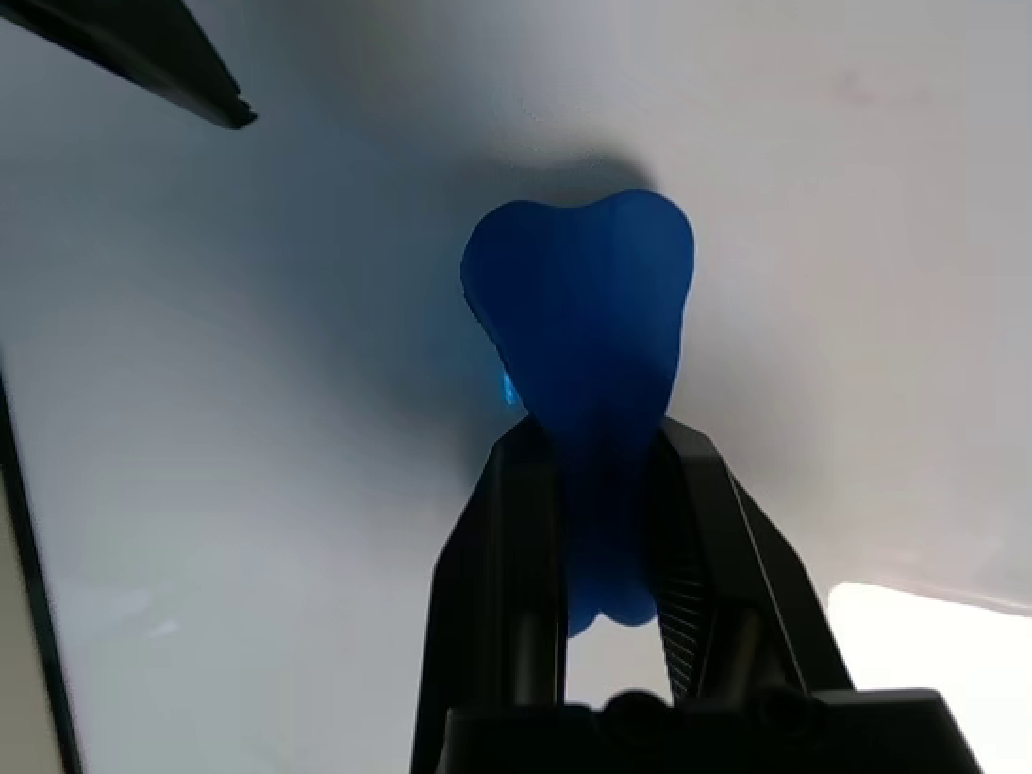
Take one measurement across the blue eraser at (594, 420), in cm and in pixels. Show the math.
Actual span: about 7.3 cm
Endpoints: (572, 209), (615, 620)
Span in pixels = sqrt((615 - 572)^2 + (620 - 209)^2) = 413 px
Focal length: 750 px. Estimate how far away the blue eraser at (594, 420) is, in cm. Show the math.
Distance = focal length * actual span / span in pixels = 750 * 7.3 / 413 = 13.3 cm
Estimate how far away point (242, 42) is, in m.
0.13
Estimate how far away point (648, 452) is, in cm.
13.0
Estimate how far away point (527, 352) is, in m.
0.12
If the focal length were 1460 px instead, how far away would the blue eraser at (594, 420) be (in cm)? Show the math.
Distance = focal length * actual span / span in pixels = 1460 * 7.3 / 413 = 25.8 cm
